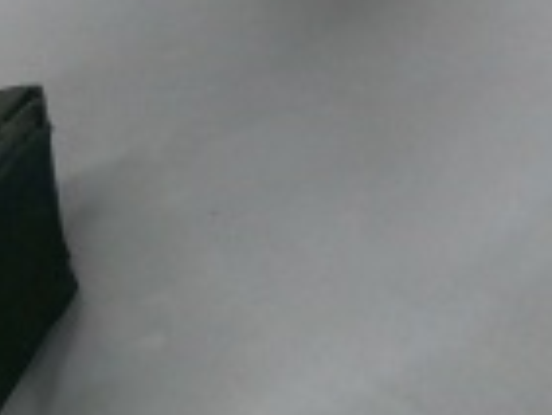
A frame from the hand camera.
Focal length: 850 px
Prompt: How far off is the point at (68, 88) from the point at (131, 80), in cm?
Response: 0.8cm

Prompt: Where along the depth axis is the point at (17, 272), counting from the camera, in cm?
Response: 8.5cm

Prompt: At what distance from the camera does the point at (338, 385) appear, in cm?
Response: 9.8cm

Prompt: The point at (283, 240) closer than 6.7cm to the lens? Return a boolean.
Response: False

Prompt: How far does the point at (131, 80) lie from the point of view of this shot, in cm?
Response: 11.3cm

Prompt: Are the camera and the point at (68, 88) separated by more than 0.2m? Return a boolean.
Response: False

